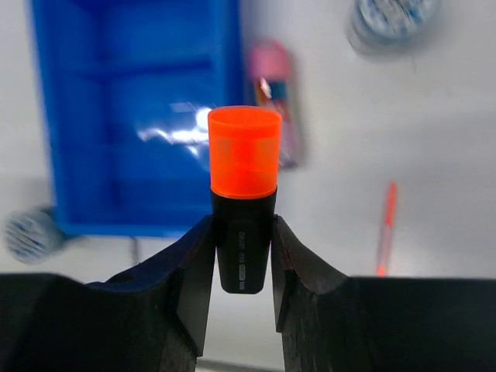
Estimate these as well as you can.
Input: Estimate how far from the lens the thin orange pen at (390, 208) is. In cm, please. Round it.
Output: The thin orange pen at (390, 208) sits 33 cm from the camera.
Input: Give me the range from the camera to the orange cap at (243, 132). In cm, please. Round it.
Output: In this image, the depth of the orange cap at (243, 132) is roughly 10 cm.
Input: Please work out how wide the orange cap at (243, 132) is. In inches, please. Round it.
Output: The real width of the orange cap at (243, 132) is roughly 1 in.
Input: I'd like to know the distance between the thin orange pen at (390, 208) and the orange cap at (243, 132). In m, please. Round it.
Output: The distance from the thin orange pen at (390, 208) to the orange cap at (243, 132) is 0.27 m.
